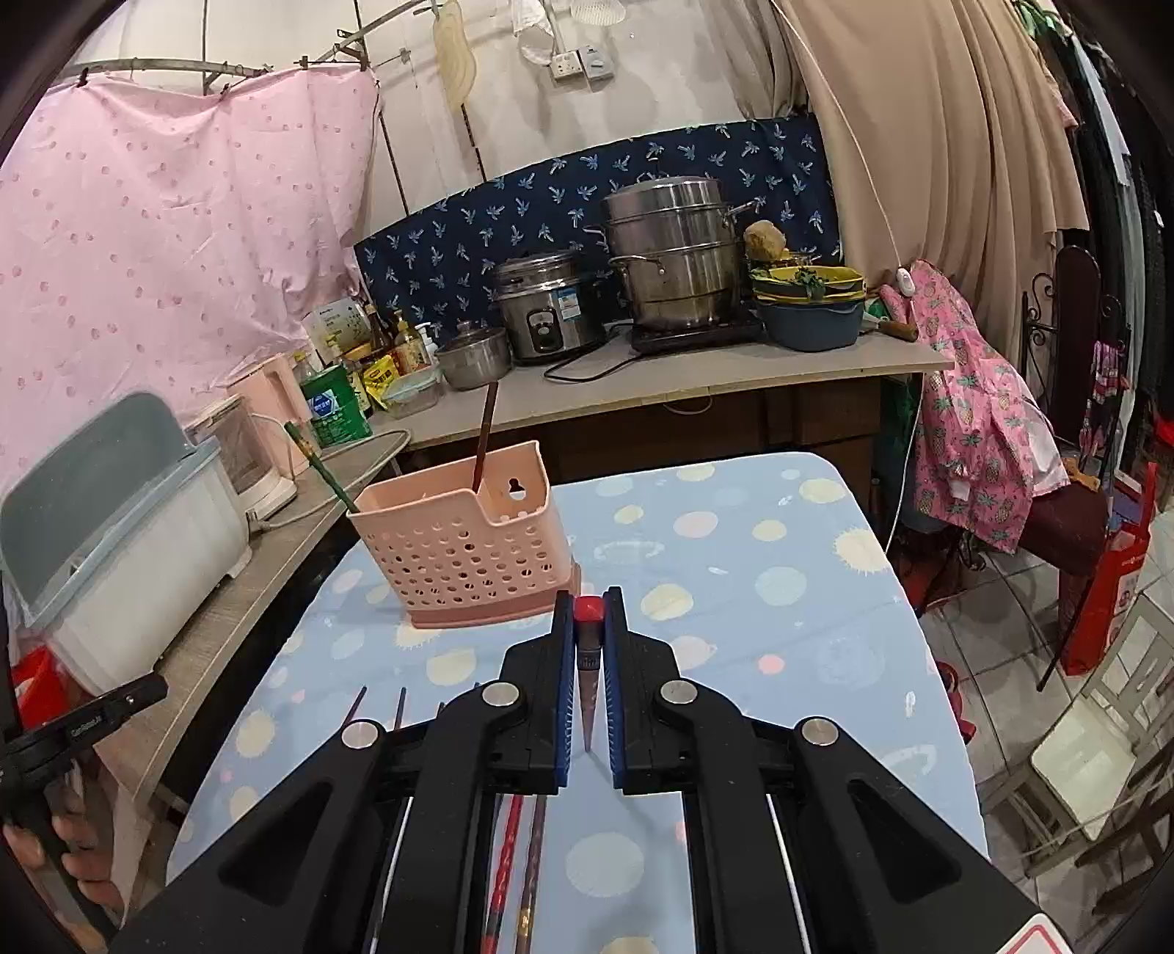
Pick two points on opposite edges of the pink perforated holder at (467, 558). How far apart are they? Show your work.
Physical size ≈ 15.9 cm
Opposite edges: (441, 465), (487, 622)
Apparent size = √((487 − 441)² + (622 − 465)²) = 164 px
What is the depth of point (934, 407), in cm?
72.8
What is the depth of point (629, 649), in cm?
8.9
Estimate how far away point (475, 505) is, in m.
0.36
